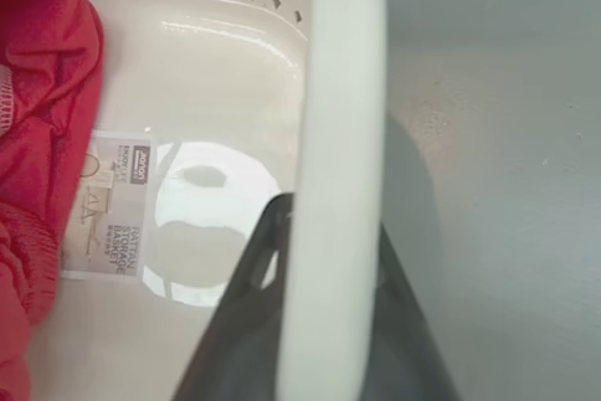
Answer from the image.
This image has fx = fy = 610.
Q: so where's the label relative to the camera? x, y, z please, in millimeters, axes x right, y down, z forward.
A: (-96, 21, 244)
